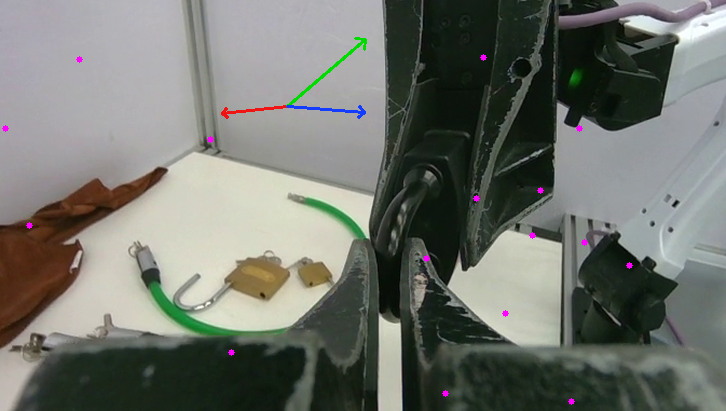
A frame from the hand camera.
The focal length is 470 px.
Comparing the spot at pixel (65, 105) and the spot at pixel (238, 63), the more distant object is the spot at pixel (238, 63).
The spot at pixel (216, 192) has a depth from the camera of eighty centimetres.
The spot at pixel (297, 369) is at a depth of three centimetres.
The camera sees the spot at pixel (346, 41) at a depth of eighty centimetres.
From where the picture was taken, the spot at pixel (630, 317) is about forty-seven centimetres away.
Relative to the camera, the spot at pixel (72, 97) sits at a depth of seventy centimetres.
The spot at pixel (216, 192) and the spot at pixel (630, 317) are sixty-four centimetres apart.
